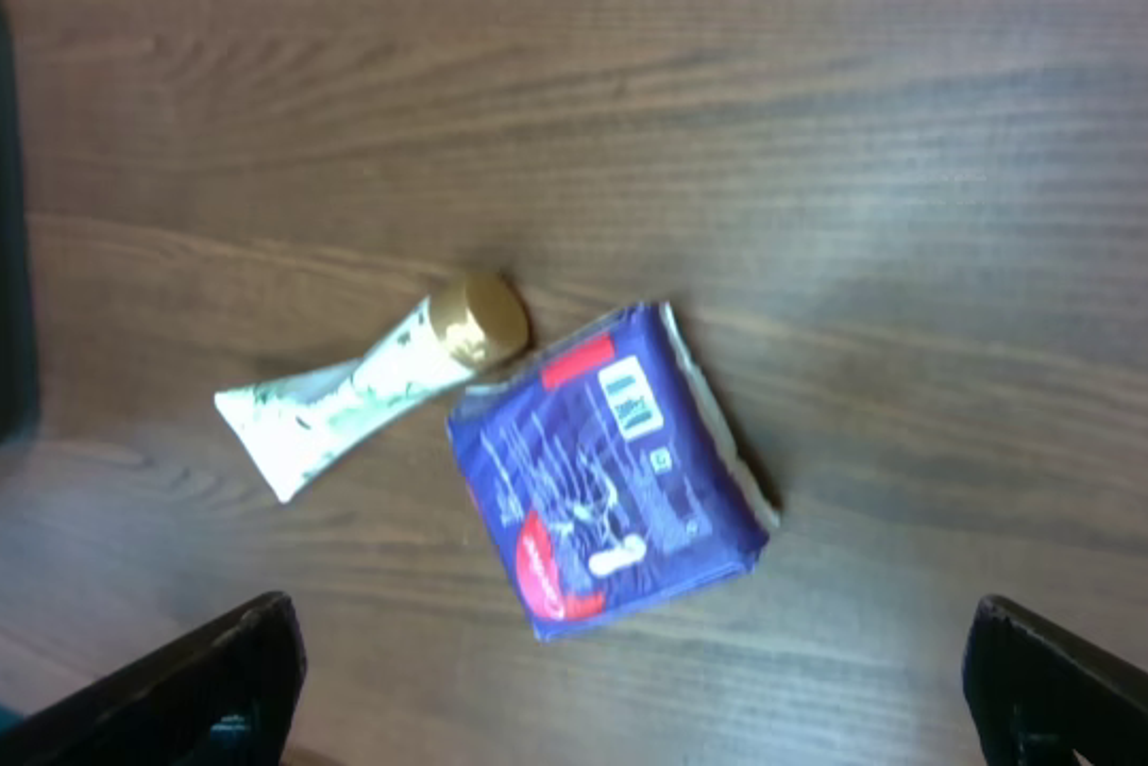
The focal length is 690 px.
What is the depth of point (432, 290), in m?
0.397
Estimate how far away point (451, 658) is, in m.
0.429
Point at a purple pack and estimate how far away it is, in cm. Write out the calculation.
Position in the image: (628, 513)
Edge pixels: (546, 354), (667, 596)
Size in the image = √((667 - 546)² + (596 - 354)²) = 271 px
Actual size ≈ 12.3 cm
Depth = focal length × actual size / size in the image = 690 × 12.3 / 271 = 31.3 cm
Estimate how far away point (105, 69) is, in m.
0.460
